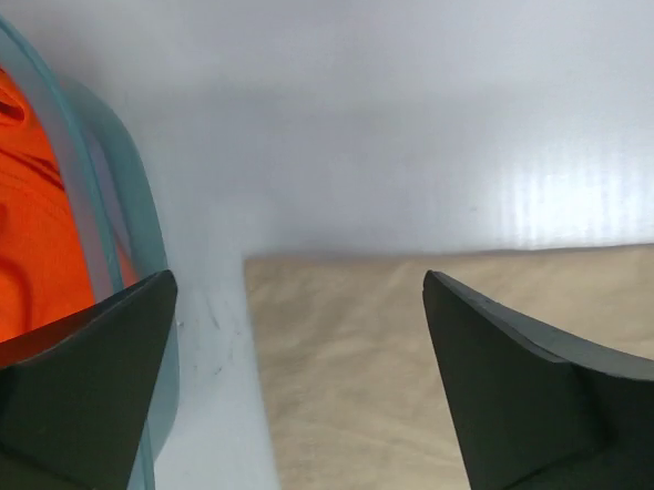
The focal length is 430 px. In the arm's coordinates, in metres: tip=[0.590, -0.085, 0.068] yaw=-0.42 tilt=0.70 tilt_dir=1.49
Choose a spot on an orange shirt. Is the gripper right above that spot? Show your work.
Orange shirt: at (0, 203)
Going straight down, the gripper lands at: (322, 240)
Offset right in the picture ≈ -0.167 m
Offset up in the picture ≈ 0.010 m
Picture right, in the arm's axes = (cos(yaw), sin(yaw)) = (cos(-0.42), sin(-0.42)) = (0.913, -0.408)
Picture up, in the arm's axes = (-sin(yaw), cos(yaw)) = (0.408, 0.913)
Move = offset right × picture right + offset up × picture up = -0.167 × (0.913, -0.408) + 0.010 × (0.408, 0.913) = (-0.148, 0.077) m
Target = tip + move = (0.590, -0.085) + (-0.148, 0.077) = (0.442, -0.008) m
Length of the move = √((-0.148)² + 0.077²) = 0.167 m
Lined up (within 0.02 m)? 0.167 ≥ 0.02, so no
